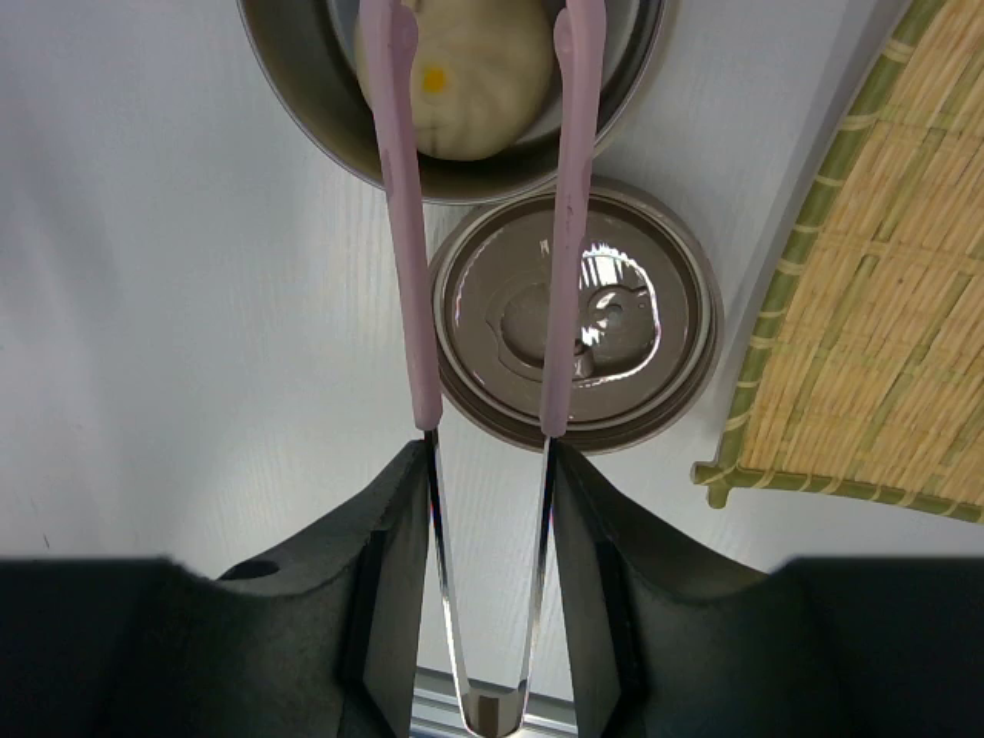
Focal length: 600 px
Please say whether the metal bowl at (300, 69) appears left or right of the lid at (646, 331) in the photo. Left.
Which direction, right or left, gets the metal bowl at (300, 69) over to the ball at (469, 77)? Right.
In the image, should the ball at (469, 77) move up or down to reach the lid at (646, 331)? Down.
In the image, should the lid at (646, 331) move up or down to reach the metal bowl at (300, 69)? Up.
